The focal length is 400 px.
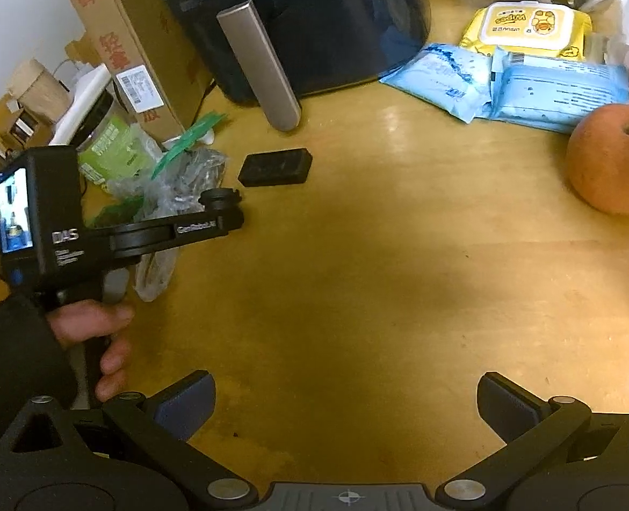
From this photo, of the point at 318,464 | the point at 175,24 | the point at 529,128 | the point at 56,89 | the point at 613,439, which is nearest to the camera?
the point at 613,439

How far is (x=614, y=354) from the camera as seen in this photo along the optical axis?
194 mm

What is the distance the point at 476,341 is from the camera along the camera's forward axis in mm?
238

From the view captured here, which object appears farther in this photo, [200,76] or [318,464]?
[200,76]

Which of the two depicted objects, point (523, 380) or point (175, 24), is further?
point (175, 24)

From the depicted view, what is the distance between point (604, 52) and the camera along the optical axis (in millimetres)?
267

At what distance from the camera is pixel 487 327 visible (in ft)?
0.783

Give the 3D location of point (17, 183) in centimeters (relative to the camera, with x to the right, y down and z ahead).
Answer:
(-17.0, -4.3, 18.2)

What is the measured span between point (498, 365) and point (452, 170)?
16.1 centimetres

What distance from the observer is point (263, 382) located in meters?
0.283

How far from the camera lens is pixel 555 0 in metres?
0.295

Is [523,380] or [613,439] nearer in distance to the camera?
[613,439]

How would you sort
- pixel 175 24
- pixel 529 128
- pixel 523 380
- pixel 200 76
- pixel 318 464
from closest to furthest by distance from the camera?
pixel 523 380 < pixel 318 464 < pixel 529 128 < pixel 175 24 < pixel 200 76

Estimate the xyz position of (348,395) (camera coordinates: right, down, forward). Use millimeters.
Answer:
(22, 92, 254)

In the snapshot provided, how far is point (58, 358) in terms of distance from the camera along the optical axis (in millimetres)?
184

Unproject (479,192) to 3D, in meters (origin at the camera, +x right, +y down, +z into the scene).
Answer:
(0.126, -0.050, 0.289)

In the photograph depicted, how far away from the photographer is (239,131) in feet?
1.472

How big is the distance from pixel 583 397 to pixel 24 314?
329 mm

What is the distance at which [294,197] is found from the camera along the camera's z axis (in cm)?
36.0

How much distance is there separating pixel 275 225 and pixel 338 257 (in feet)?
0.241

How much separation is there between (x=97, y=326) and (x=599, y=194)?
13.14 inches

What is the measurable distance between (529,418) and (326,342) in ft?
0.651

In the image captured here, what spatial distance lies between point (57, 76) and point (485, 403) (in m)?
1.056
